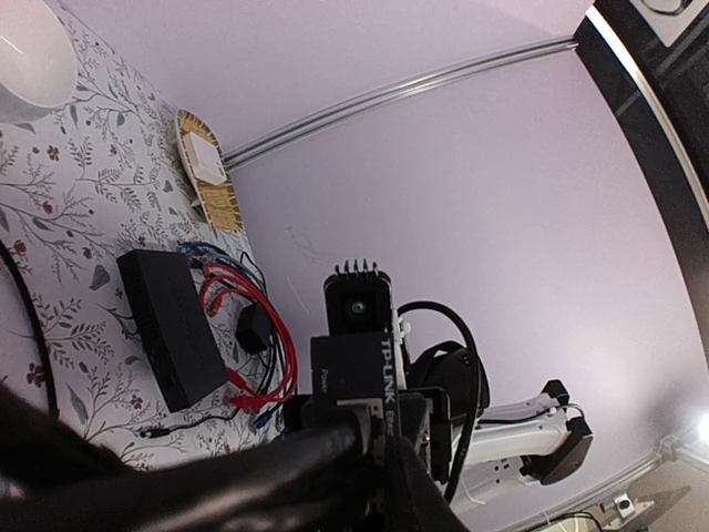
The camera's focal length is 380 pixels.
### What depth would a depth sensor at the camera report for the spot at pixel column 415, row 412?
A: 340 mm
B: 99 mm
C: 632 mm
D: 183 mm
D

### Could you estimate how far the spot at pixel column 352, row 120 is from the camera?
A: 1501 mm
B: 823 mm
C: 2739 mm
B

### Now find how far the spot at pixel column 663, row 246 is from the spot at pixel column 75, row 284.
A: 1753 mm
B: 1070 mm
B

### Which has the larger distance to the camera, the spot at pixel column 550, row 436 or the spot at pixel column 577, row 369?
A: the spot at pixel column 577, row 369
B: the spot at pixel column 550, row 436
A

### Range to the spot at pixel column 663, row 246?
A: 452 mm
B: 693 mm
B

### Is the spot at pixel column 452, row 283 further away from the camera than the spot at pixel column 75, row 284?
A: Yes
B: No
A

